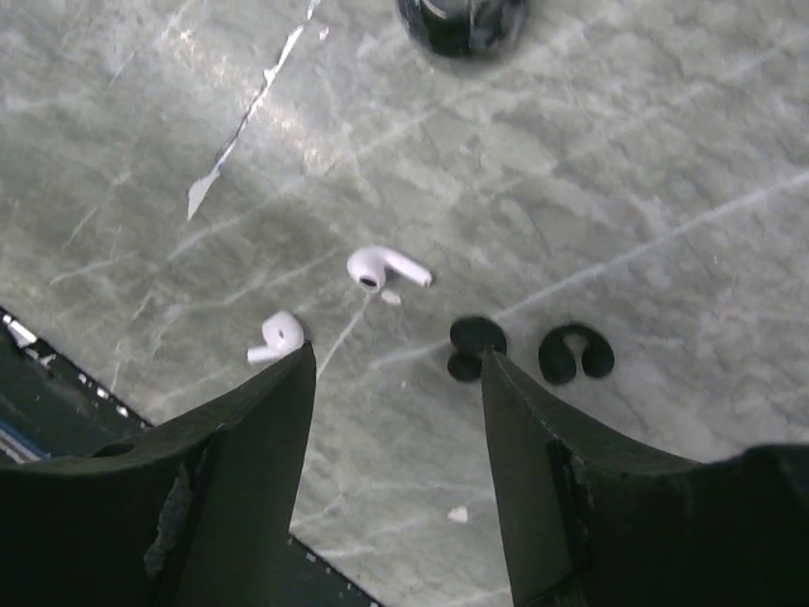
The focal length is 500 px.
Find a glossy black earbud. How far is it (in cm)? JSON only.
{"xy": [558, 361], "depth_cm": 18.2}
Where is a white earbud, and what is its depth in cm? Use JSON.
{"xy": [369, 264], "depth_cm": 18.1}
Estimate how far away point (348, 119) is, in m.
0.18
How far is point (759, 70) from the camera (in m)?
0.15
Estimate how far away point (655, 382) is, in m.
0.19
